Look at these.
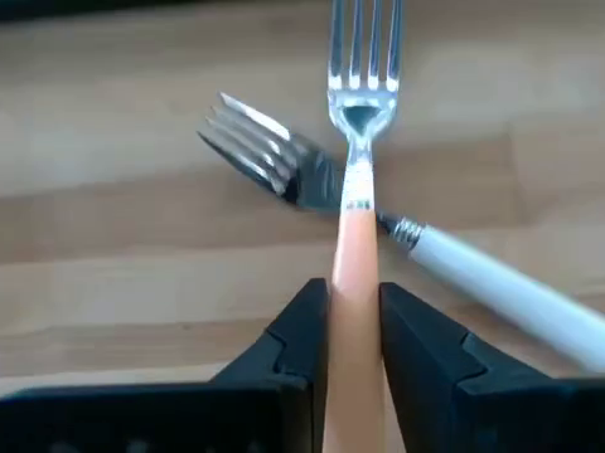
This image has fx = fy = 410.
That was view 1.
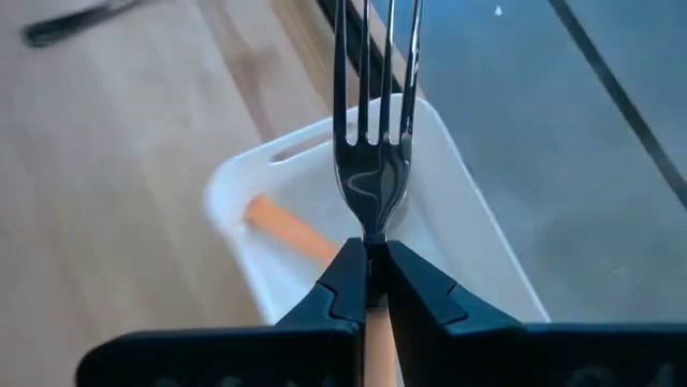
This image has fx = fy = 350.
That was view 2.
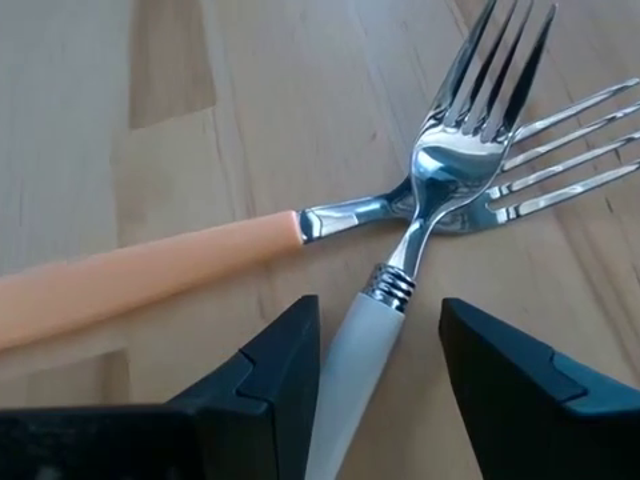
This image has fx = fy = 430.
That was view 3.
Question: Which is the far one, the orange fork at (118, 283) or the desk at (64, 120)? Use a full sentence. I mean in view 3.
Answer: As for the orange fork at (118, 283) and the desk at (64, 120), the farther away is the desk.

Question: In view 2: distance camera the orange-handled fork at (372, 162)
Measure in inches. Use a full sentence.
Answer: The orange-handled fork at (372, 162) appears at a camera distance of 3.9 inches.

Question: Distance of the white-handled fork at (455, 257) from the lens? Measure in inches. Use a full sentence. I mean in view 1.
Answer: In camera coordinates, the white-handled fork at (455, 257) has a depth of 6.0 inches.

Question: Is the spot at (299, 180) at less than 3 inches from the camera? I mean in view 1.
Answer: No

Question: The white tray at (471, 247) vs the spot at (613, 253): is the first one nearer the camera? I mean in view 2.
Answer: Yes

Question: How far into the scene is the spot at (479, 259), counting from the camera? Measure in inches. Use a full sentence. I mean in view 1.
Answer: The z-distance from the camera to the spot at (479, 259) is 5.9 inches.

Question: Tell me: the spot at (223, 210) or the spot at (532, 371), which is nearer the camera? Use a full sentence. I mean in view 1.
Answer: Of the spot at (223, 210) and the spot at (532, 371), nearest the camera position is the spot at (532, 371).

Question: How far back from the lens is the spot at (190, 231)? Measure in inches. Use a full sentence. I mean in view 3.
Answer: Measured from the camera, the spot at (190, 231) is 4.8 inches away.

